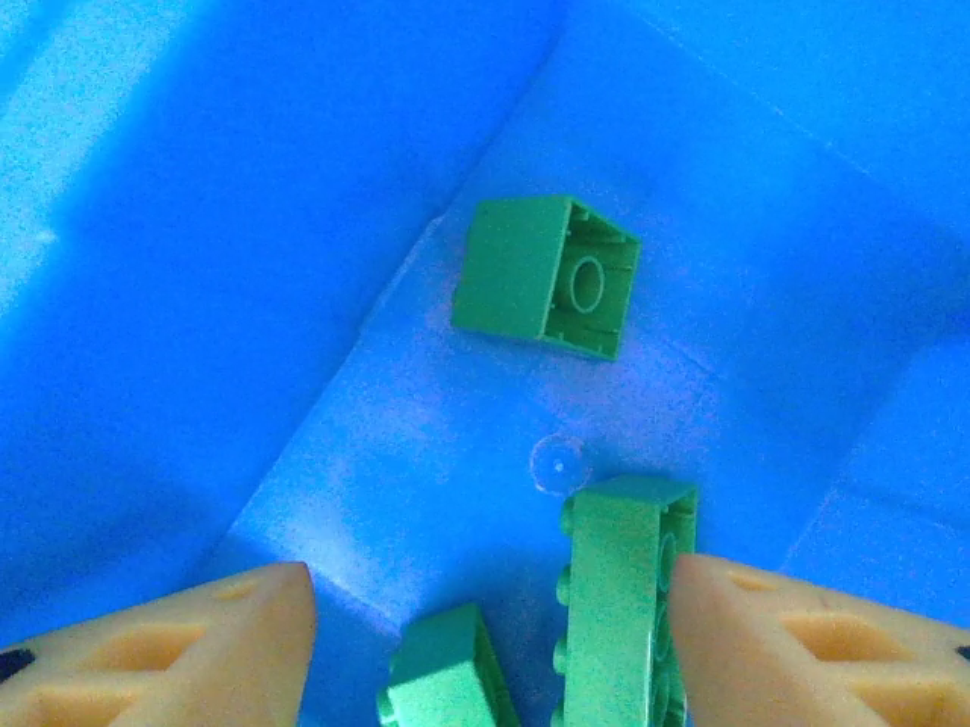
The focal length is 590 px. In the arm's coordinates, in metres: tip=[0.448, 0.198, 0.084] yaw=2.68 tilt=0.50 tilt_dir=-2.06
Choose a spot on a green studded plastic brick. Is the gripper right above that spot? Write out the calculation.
Green studded plastic brick: at (446, 677)
Going straight down, the gripper lands at: (489, 519)
Offset right in the picture ≈ -0.010 m
Offset up in the picture ≈ -0.027 m
Picture right, in the arm's axes = (cos(yaw), sin(yaw)) = (cos(2.68), sin(2.68)) = (-0.895, 0.445)
Picture up, in the arm's axes = (-sin(yaw), cos(yaw)) = (-0.445, -0.895)
Move = offset right × picture right + offset up × picture up = -0.010 × (-0.895, 0.445) + (-0.027) × (-0.445, -0.895) = (0.021, 0.020) m
Target = tip + move = (0.448, 0.198) + (0.021, 0.020) = (0.469, 0.218) m
Length of the move = √(0.021² + 0.020²) = 0.029 m
Lined up (within 0.02 m)? 0.029 ≥ 0.02, so no
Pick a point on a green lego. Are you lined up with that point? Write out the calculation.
Green lego: at (603, 636)
Going straight down, the gripper lands at: (489, 519)
Offset right in the picture ≈ 0.022 m
Offset up in the picture ≈ -0.019 m
Picture right, in the arm's axes = (cos(yaw), sin(yaw)) = (cos(2.68), sin(2.68)) = (-0.895, 0.445)
Picture up, in the arm's axes = (-sin(yaw), cos(yaw)) = (-0.445, -0.895)
Move = offset right × picture right + offset up × picture up = 0.022 × (-0.895, 0.445) + (-0.019) × (-0.445, -0.895) = (-0.011, 0.027) m
Target = tip + move = (0.448, 0.198) + (-0.011, 0.027) = (0.437, 0.225) m
Length of the move = √((-0.011)² + 0.027²) = 0.029 m
Lined up (within 0.02 m)? 0.029 ≥ 0.02, so no
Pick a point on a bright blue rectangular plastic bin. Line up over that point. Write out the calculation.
Bright blue rectangular plastic bin: at (776, 332)
Going straight down, the gripper lands at: (489, 519)
Offset right in the picture ≈ 0.075 m
Offset up in the picture ≈ 0.045 m
Picture right, in the arm's axes = (cos(yaw), sin(yaw)) = (cos(2.68), sin(2.68)) = (-0.895, 0.445)
Picture up, in the arm's axes = (-sin(yaw), cos(yaw)) = (-0.445, -0.895)
Move = offset right × picture right + offset up × picture up = 0.075 × (-0.895, 0.445) + 0.045 × (-0.445, -0.895) = (-0.087, -0.007) m
Target = tip + move = (0.448, 0.198) + (-0.087, -0.007) = (0.361, 0.191) m
Length of the move = √((-0.087)² + (-0.007)²) = 0.087 m
Lined up before moving (within 0.02 m)? 0.087 ≥ 0.02, so no
